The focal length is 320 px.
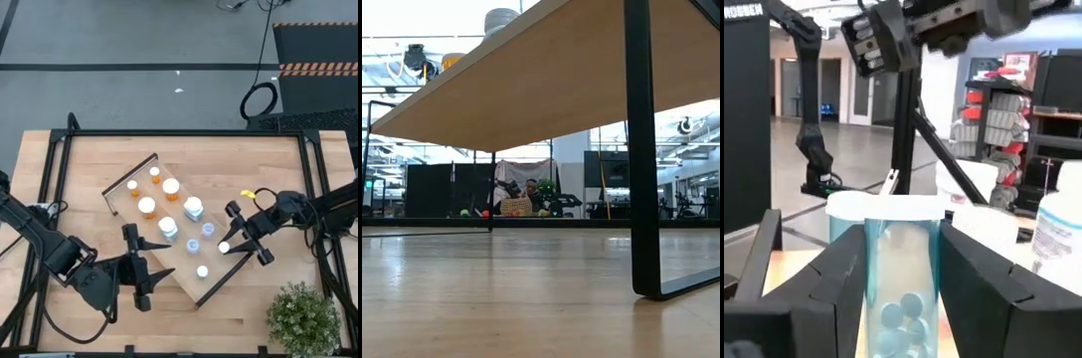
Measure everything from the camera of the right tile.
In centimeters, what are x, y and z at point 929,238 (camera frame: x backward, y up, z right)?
(-9.4, -1.7, 0.7)

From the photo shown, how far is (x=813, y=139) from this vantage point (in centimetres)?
75.4

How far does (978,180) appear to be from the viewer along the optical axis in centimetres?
232.2

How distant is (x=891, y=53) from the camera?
277mm

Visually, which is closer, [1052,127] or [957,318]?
[957,318]

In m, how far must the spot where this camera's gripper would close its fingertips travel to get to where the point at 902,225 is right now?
0.02

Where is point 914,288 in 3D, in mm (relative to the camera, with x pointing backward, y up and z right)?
(-93, -32, 3)

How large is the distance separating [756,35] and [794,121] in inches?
127.18

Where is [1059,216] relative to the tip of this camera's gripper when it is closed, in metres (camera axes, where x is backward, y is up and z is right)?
(-0.083, -0.002, 0.090)

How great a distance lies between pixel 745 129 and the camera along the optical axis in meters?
2.12

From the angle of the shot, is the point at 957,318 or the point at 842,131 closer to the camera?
the point at 957,318

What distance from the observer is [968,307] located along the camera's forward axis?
3.06 inches

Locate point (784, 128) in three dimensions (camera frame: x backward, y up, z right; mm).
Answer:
(-4879, 793, -1880)

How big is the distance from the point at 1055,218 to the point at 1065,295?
143 millimetres

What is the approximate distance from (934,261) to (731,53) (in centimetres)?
230.1

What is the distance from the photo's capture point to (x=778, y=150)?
4.42 meters

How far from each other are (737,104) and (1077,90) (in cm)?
333.1

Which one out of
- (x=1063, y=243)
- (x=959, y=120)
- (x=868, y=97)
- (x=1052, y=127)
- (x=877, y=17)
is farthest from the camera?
(x=868, y=97)

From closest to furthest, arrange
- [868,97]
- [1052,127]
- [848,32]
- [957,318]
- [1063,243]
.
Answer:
[957,318] → [1063,243] → [848,32] → [1052,127] → [868,97]

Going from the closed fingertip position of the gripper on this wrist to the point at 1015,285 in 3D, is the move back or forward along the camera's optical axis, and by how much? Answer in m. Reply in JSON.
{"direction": "back", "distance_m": 0.043}

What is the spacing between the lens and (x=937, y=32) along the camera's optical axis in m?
0.29

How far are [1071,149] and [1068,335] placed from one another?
4.01 metres

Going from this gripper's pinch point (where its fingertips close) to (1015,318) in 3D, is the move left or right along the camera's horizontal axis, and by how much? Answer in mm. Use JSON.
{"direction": "right", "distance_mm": 22}

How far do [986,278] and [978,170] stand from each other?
7.631 feet

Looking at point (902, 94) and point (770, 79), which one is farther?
point (770, 79)

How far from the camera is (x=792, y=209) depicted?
2888 millimetres

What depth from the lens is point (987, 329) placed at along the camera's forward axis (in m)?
0.07
